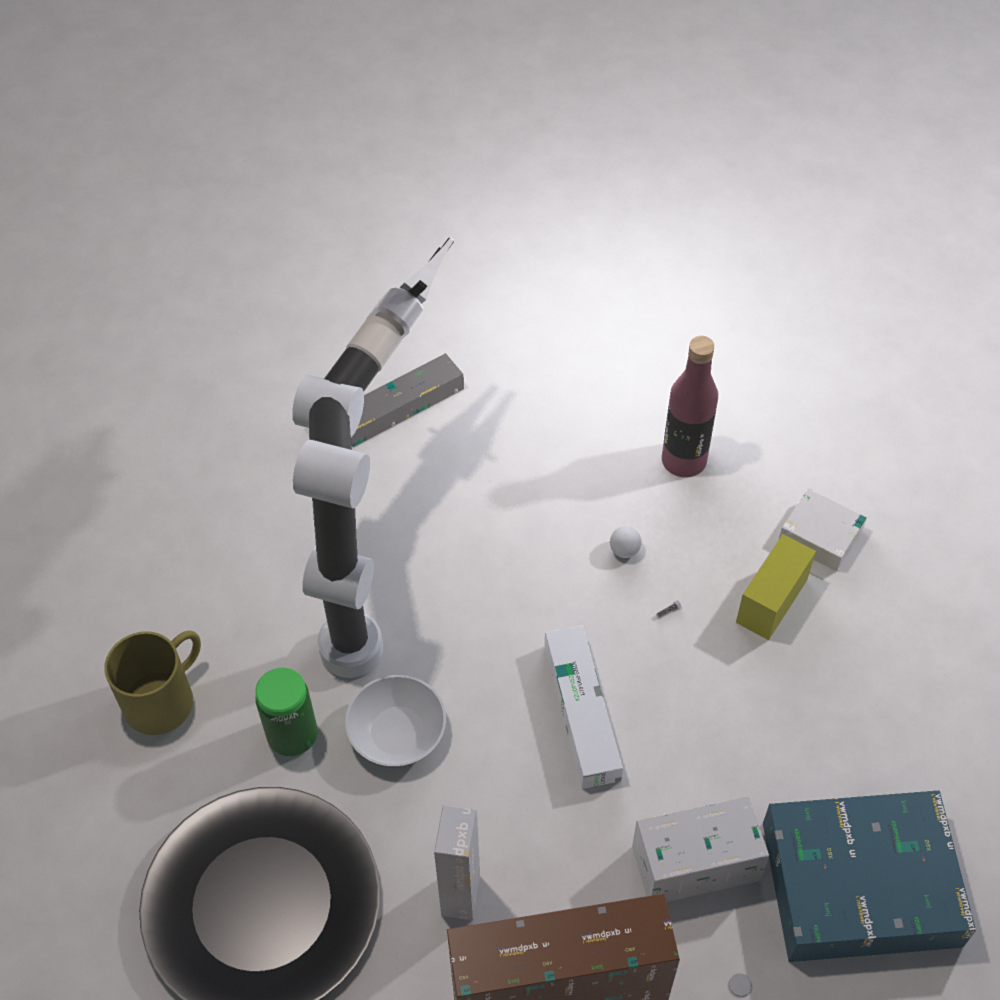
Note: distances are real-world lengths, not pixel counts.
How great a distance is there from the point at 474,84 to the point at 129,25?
58.7cm

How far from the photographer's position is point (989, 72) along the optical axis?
2.442m

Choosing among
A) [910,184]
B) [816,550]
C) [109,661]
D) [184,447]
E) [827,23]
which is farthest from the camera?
[827,23]

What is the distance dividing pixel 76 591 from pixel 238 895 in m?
0.459

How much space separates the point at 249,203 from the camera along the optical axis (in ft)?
7.514

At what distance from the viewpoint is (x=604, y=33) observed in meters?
2.502

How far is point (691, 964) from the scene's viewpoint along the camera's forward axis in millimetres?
1644

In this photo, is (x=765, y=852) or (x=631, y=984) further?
(x=765, y=852)

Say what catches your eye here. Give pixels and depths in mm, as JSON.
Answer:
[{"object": "mug", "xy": [146, 673], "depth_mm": 1837}, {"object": "ball", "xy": [625, 542], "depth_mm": 1904}]

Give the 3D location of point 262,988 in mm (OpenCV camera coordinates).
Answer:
(-251, 516, 1623)

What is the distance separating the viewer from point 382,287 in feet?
7.197

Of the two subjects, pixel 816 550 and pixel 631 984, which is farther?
pixel 816 550

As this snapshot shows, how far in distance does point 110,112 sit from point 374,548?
3.042ft

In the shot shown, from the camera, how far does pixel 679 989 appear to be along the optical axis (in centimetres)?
162.9

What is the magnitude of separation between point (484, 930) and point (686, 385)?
0.764 m

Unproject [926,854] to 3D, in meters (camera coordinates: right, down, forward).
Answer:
(0.458, 0.381, 1.652)

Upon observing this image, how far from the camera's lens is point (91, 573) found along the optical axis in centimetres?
192.7

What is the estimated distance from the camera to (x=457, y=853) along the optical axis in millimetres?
1522
